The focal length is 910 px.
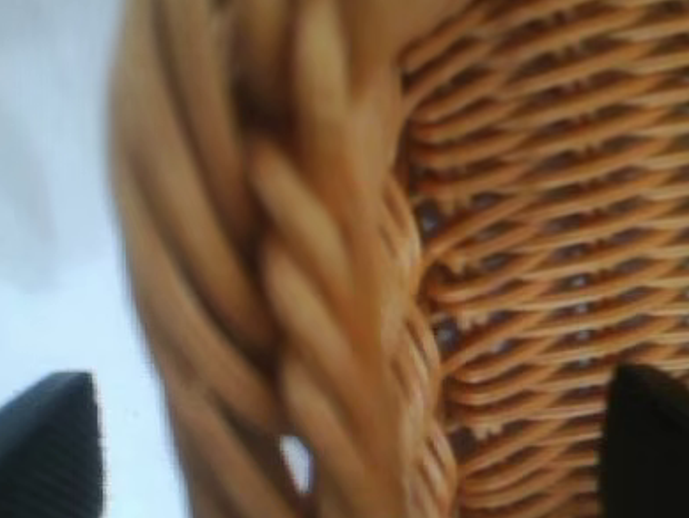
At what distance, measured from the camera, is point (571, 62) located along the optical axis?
0.445ft

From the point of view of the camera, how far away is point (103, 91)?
5.67 inches

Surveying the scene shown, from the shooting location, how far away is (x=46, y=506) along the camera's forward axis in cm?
10.4

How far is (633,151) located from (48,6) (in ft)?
0.303

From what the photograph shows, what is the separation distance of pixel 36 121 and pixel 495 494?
98mm

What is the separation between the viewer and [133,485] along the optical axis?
6.54 inches

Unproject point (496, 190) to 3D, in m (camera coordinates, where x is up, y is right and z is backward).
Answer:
(0.011, 0.024, -0.141)

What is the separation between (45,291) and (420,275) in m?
0.062

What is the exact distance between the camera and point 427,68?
0.132m

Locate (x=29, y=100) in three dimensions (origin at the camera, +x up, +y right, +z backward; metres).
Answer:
(0.025, -0.049, -0.142)

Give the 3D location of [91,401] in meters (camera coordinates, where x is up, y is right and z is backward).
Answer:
(-0.018, -0.033, -0.119)

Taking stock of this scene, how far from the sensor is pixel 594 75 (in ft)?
0.453

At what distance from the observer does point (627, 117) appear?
0.141 metres

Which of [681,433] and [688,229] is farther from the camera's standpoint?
[688,229]

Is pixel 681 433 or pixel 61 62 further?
pixel 61 62

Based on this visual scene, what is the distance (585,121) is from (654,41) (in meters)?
0.016

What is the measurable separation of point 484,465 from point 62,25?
9.8 centimetres

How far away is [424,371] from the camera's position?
5.61 inches

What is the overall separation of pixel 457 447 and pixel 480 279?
0.031 metres

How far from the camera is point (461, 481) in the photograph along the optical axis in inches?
6.16
